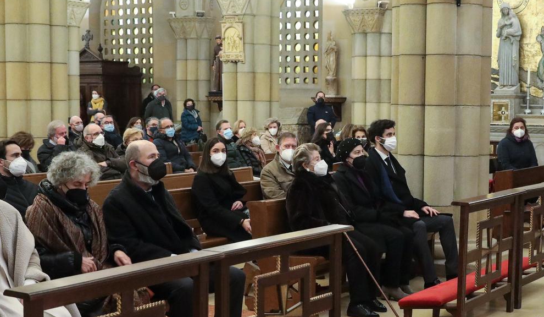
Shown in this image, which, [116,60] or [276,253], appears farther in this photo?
[116,60]

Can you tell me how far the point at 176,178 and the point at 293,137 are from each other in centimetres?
133

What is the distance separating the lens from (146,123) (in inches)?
562

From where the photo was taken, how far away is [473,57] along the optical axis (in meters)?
7.88

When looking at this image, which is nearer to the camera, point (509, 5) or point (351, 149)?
point (351, 149)

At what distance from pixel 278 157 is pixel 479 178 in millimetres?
1780

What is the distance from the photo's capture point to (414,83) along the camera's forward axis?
795cm

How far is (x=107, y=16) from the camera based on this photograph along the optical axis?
25768 millimetres

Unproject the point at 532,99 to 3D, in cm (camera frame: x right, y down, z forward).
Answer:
(564, -129, 1999)

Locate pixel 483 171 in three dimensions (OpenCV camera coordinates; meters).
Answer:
(1.87, 0.11, 8.17)

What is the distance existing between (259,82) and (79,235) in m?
10.8

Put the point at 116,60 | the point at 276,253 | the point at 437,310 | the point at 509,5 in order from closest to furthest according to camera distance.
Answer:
the point at 276,253 → the point at 437,310 → the point at 509,5 → the point at 116,60

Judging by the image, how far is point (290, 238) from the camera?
451cm

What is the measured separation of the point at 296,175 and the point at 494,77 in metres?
14.4

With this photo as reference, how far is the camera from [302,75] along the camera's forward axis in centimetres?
2365

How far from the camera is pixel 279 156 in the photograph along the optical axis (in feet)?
26.1

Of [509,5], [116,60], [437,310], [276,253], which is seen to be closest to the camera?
[276,253]

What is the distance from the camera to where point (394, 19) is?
8.21m

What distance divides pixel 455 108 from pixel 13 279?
4.46 m

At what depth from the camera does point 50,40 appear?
1182 cm

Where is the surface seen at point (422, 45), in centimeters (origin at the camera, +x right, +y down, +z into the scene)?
(128, -96, 791)

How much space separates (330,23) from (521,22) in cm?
493
